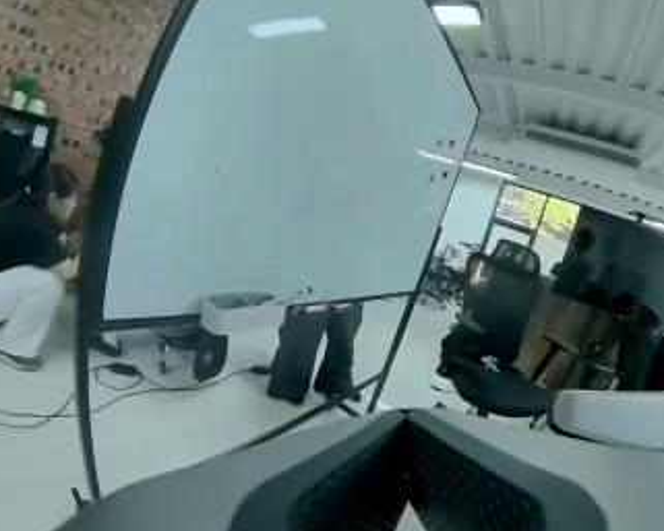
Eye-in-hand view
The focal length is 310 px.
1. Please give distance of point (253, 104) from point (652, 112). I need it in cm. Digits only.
314.9
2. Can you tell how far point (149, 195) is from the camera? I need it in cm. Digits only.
44.2
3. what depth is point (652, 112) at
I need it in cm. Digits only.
157.3
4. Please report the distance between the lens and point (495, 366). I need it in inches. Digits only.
59.7
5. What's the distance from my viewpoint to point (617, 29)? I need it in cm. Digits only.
125.5
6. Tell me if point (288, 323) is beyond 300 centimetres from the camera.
No
